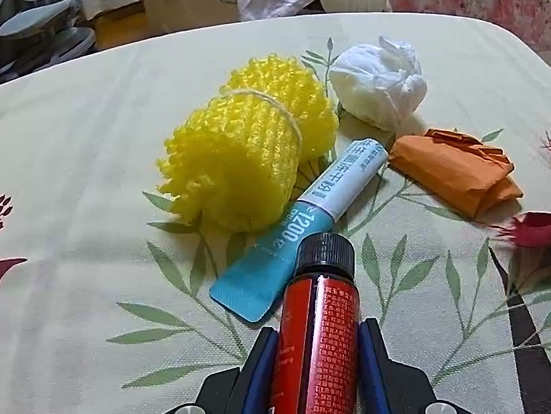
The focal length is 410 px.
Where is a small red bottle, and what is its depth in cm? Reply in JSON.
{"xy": [313, 379], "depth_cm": 9.7}
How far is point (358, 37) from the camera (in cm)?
29.0
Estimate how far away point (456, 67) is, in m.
0.259
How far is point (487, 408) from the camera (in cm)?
11.3
